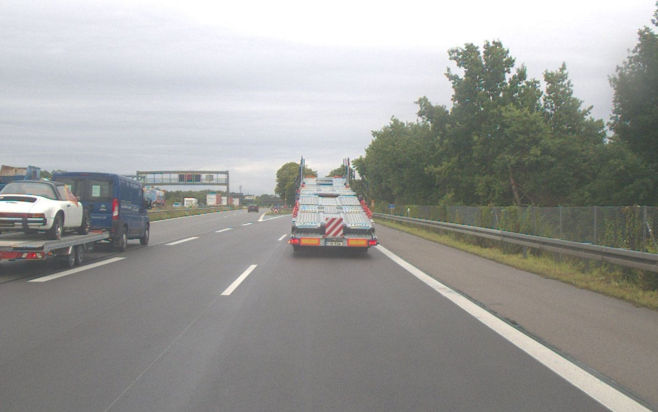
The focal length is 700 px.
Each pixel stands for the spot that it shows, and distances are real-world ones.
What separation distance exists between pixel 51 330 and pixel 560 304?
736 cm

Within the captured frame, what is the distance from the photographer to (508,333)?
27.6ft

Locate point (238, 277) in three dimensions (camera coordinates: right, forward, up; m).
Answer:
(-1.82, 14.02, -1.37)

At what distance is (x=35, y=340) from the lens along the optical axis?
747 centimetres

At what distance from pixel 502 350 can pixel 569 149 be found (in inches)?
1327

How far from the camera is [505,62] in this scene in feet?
149

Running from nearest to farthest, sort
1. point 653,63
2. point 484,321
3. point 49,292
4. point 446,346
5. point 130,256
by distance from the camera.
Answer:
point 446,346 < point 484,321 < point 49,292 < point 130,256 < point 653,63

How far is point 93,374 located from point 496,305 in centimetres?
643

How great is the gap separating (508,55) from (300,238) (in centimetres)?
3088

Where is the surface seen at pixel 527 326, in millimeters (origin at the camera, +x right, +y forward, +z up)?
(2507, 8865, -1444)

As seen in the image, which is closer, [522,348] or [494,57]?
[522,348]

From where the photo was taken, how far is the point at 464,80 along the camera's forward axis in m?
42.9

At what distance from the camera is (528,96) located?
1611 inches

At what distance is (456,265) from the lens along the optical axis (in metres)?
17.8

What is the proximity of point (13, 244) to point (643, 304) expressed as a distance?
11.3 metres

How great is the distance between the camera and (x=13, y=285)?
39.6 feet

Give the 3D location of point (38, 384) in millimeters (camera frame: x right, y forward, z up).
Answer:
(-2371, 5660, -1381)

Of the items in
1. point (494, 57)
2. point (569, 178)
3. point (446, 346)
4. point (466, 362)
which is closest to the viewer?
point (466, 362)

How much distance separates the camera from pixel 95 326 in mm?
8400

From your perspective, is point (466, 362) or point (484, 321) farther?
point (484, 321)

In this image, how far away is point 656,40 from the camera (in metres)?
33.0

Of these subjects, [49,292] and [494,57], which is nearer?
[49,292]

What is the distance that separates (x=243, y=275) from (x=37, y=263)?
419cm
